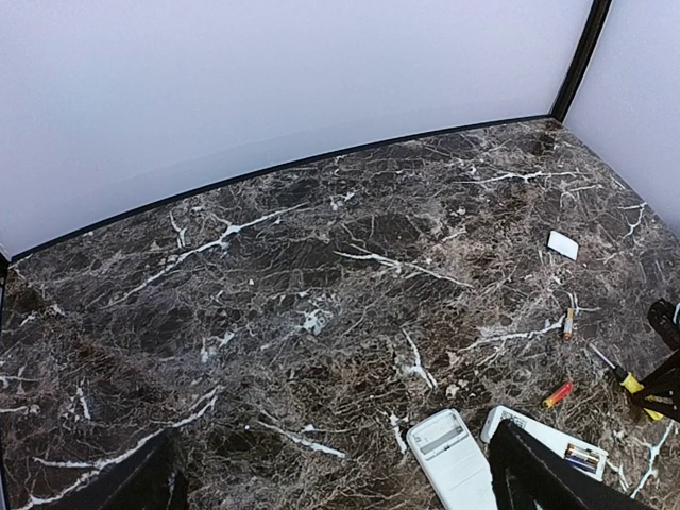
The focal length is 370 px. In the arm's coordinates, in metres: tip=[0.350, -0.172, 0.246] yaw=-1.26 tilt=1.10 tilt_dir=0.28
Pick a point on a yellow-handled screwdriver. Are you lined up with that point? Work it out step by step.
Yellow-handled screwdriver: pixel (624, 377)
Spot straight below the gripper: (319, 487)
Offset right in the picture ≈ 0.357 m
Offset up in the picture ≈ 0.071 m
Picture right, in the arm's axes = (cos(yaw), sin(yaw)) = (cos(-1.26), sin(-1.26)) = (0.306, -0.952)
Picture up, in the arm's axes = (-sin(yaw), cos(yaw)) = (0.952, 0.306)
Move = offset right × picture right + offset up × picture up = 0.357 × (0.306, -0.952) + 0.071 × (0.952, 0.306) = (0.177, -0.318) m
Target = tip + move = (0.350, -0.172) + (0.177, -0.318) = (0.527, -0.490) m
Distance to move = √(0.177² + (-0.318)²) = 0.364 m
Lined up (within 0.02 m)? 0.364 ≥ 0.02, so no
